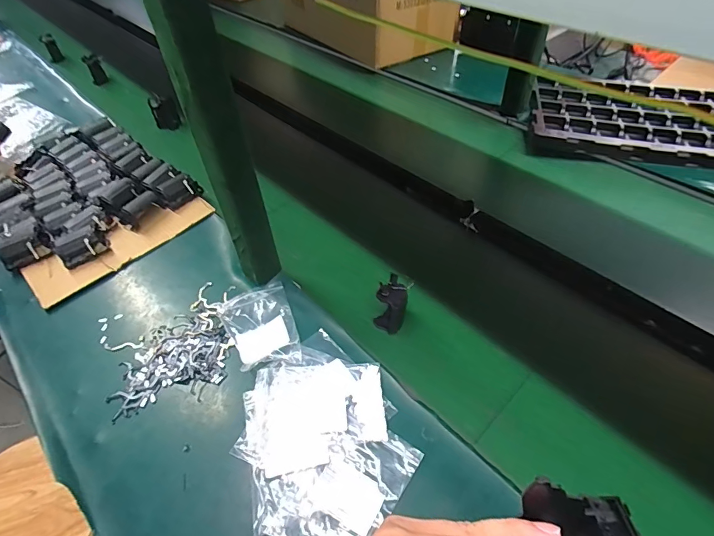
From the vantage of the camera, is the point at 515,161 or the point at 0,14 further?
the point at 0,14

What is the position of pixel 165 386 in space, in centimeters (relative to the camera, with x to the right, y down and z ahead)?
(-24.1, 15.0, 52.0)

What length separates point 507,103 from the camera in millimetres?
914

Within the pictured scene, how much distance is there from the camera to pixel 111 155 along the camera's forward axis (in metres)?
0.789

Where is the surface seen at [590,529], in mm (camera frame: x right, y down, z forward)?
(121, 135, 213)

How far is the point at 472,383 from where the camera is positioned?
1.683 ft

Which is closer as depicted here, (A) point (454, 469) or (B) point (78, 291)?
(A) point (454, 469)

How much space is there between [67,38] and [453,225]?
3.935ft

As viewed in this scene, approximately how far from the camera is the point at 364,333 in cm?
56.3

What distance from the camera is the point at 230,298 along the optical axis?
604mm

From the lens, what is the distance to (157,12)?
1.114 ft

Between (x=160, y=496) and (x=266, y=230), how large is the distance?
32.9 cm

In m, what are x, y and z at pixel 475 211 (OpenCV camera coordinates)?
(0.209, -0.099, 0.723)

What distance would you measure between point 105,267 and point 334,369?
41.0 cm

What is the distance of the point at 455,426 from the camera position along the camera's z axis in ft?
1.536

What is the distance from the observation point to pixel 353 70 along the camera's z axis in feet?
3.717

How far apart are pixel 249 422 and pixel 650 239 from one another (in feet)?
2.181

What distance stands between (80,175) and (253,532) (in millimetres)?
692

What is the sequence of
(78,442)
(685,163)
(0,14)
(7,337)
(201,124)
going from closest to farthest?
(201,124)
(78,442)
(7,337)
(685,163)
(0,14)

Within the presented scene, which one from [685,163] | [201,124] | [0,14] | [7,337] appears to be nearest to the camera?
[201,124]

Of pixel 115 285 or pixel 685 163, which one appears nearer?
pixel 115 285

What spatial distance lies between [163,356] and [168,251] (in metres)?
0.207

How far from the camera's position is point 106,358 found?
554mm
